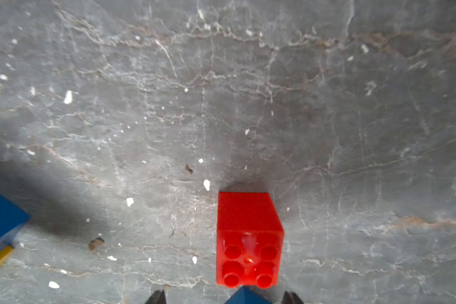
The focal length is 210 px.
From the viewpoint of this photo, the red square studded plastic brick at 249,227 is 10.2 centimetres away.
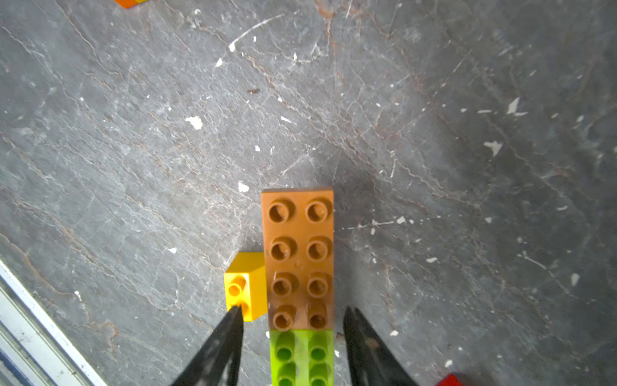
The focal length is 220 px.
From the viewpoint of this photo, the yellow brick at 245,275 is 13.3 centimetres away.
